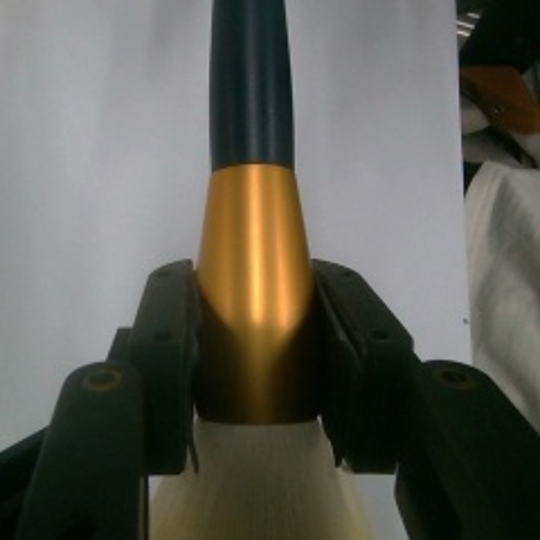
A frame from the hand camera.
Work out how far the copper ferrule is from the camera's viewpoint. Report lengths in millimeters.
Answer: about 77 millimeters
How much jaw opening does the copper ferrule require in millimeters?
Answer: about 19 millimeters
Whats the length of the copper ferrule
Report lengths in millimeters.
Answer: about 41 millimeters
